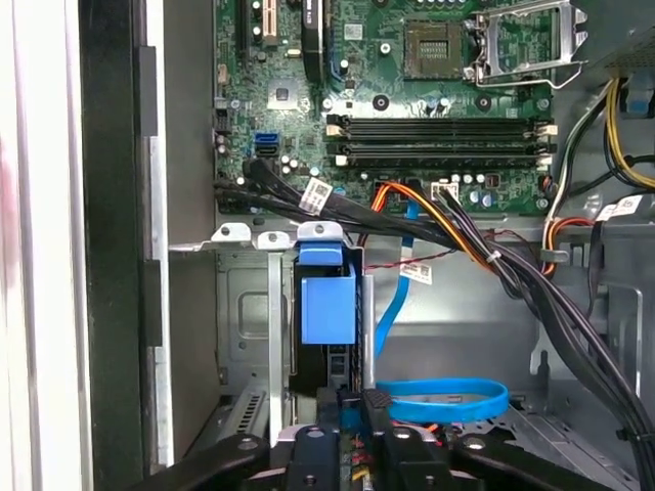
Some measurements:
the disk at pixel [325, 308] range from camera ... 16 cm
d(pixel [359, 153], pixel [90, 399]) ... 21 cm
depth of pixel [584, 427] ... 26 cm
pixel [146, 116] depth ... 14 cm
real distance the disk at pixel [325, 308] to pixel [611, 293] ... 22 cm
